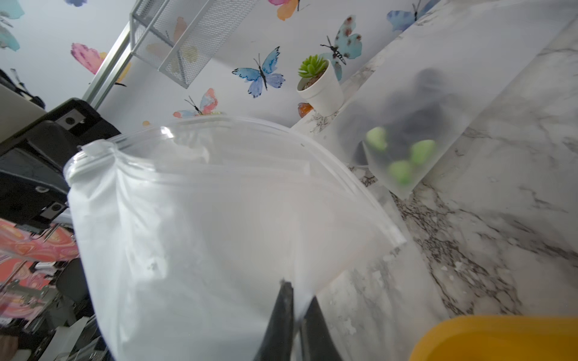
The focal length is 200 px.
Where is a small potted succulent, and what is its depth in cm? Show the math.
Pixel: (318, 87)
Opposite edges: (300, 95), (336, 77)
Apparent span = sqrt((336 - 300)^2 + (95 - 77)^2) = 40 px
Real span: about 8.3 cm
Distance = focal length * real span / apparent span = 200 * 8.3 / 40 = 41.5 cm
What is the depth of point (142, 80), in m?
0.538
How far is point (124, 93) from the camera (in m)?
0.551
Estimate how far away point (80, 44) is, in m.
0.475
